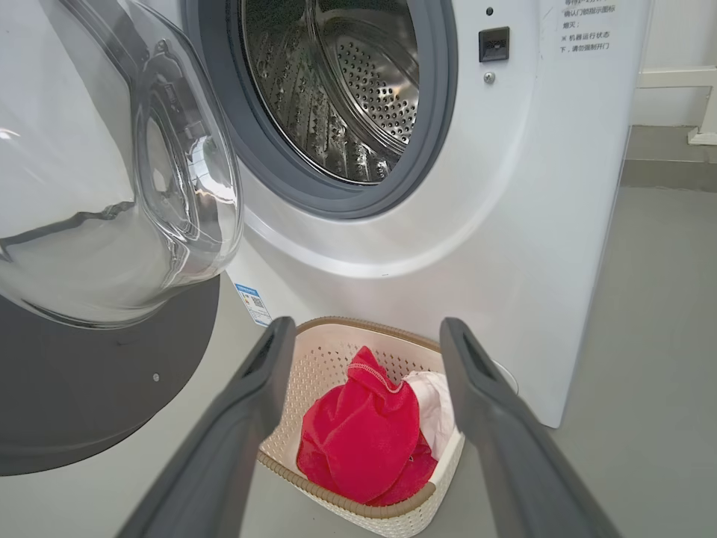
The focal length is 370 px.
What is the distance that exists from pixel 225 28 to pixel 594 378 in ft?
2.299

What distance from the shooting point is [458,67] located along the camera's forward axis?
30.4 centimetres

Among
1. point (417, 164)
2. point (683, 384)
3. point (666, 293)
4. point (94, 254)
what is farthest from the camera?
point (666, 293)

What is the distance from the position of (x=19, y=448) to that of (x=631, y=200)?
3.767 ft

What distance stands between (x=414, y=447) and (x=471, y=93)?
0.373 metres

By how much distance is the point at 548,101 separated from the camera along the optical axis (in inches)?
10.51

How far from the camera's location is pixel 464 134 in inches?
13.12

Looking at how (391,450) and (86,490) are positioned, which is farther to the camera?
(86,490)

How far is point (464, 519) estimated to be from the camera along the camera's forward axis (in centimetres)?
43.6

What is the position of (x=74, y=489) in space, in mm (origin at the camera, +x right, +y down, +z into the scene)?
(-466, 363, 578)

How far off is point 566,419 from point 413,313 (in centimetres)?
26.4

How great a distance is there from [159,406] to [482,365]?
328mm

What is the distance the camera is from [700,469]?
1.380ft

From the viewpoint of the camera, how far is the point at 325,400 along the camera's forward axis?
483 mm

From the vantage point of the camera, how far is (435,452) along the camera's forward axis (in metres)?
0.428

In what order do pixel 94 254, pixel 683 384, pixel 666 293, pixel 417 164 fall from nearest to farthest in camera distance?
1. pixel 94 254
2. pixel 417 164
3. pixel 683 384
4. pixel 666 293

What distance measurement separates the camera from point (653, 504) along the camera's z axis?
40.5cm

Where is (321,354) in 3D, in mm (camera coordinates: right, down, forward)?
(-59, 140, 595)

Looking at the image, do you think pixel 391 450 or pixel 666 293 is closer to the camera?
pixel 391 450

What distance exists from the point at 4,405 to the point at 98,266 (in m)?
0.102

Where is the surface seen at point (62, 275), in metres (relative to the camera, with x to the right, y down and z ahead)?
(-0.203, 0.004, 0.245)

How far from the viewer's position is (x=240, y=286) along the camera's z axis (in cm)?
72.8

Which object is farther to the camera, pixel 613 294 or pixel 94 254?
pixel 613 294
